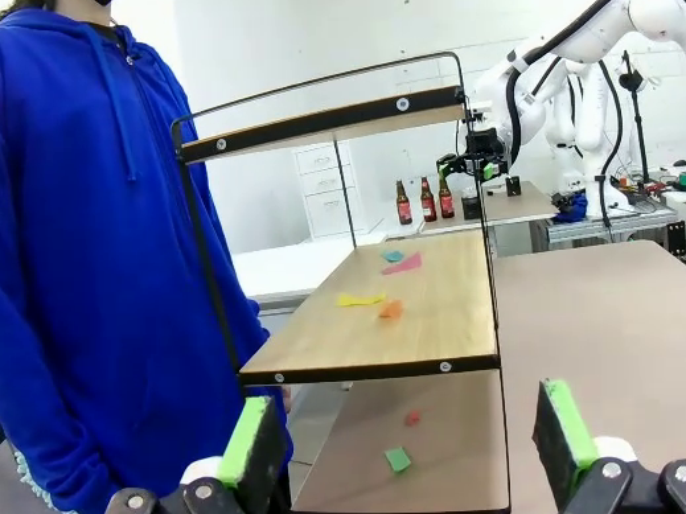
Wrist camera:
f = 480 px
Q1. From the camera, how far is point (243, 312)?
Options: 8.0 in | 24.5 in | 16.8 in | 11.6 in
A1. 24.5 in

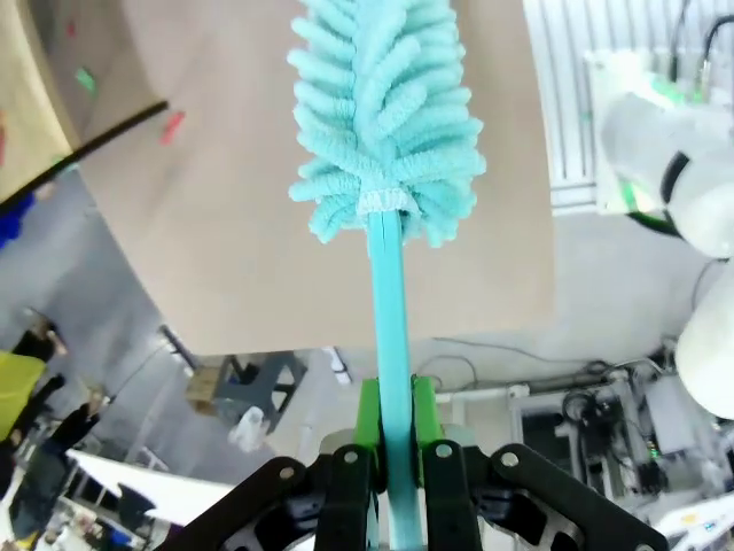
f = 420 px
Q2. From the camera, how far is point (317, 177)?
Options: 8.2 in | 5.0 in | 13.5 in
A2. 5.0 in

